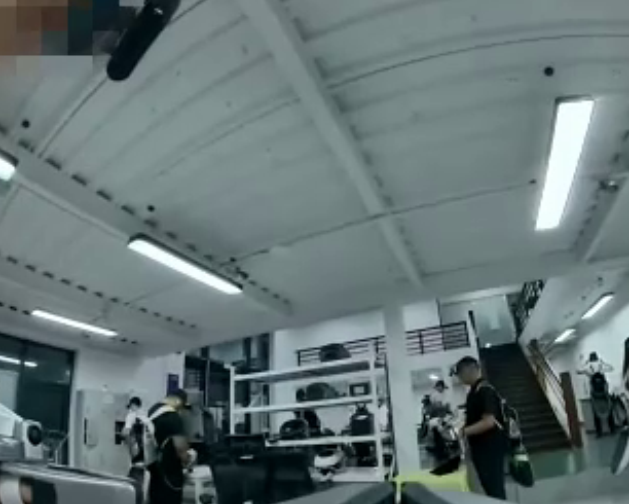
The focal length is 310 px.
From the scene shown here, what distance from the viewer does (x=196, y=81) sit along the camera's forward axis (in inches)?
72.74

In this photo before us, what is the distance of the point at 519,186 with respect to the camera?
91.06 inches

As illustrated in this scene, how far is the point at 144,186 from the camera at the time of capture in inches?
101.05

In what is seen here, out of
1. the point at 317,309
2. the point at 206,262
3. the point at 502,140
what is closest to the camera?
the point at 502,140

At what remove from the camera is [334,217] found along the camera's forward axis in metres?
2.919

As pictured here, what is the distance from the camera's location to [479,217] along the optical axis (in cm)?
275.2

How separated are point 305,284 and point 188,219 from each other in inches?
68.71

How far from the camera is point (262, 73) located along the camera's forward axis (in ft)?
5.934

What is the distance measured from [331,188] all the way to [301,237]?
0.753 metres

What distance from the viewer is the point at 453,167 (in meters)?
2.291

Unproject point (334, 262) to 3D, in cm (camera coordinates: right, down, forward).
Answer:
(21.9, 11.4, 366.7)

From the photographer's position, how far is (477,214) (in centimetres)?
274.3

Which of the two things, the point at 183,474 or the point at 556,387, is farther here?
the point at 556,387

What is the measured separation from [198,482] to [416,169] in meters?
3.511

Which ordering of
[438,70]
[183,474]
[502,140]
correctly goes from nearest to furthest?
[438,70] → [502,140] → [183,474]

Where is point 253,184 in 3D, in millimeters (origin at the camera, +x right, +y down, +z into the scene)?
(-479, -535, 2595)

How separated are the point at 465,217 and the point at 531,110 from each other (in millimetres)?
1224

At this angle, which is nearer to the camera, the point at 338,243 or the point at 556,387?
the point at 338,243

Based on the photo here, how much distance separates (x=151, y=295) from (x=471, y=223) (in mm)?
4125

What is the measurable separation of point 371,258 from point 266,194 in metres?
1.444

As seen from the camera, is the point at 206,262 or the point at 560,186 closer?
the point at 560,186

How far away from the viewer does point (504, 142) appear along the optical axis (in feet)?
6.619

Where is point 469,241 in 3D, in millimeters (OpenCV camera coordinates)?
(1636, -171, 3117)
